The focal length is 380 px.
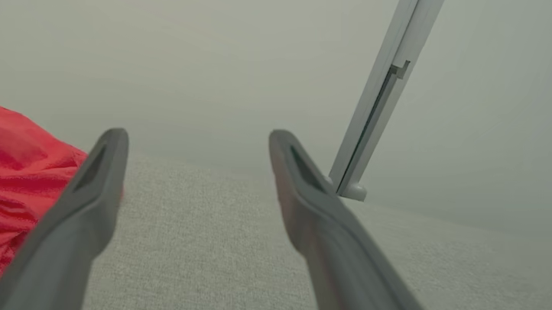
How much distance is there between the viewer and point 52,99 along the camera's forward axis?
2.174ft

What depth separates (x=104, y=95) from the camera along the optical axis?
668 millimetres

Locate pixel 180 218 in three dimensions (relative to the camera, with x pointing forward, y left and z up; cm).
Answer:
(34.3, 8.8, -6.0)

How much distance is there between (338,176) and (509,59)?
36.2 centimetres

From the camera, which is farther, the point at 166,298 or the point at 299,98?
the point at 299,98

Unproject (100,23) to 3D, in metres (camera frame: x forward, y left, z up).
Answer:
(0.605, 0.310, 0.234)

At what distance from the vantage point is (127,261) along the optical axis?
27.9cm

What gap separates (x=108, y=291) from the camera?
9.94 inches

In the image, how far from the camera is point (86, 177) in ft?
0.27

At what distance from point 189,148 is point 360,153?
33.7 centimetres

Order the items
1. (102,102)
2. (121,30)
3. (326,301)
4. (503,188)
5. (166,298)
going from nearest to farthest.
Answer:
(326,301) → (166,298) → (121,30) → (102,102) → (503,188)

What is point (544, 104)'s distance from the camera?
29.38 inches

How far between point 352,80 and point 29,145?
55.9cm

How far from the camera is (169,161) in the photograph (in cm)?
44.1

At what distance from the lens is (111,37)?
2.030 feet

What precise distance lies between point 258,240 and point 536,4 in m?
0.63

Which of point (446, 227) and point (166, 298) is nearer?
point (166, 298)

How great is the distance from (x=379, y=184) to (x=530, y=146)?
0.931 feet

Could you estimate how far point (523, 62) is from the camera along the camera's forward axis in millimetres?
705

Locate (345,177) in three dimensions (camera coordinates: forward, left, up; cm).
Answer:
(80.2, -13.8, -4.4)

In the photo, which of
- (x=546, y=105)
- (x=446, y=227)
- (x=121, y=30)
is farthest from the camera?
(x=546, y=105)

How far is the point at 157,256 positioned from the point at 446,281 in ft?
0.88

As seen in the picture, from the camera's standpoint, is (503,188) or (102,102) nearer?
(102,102)
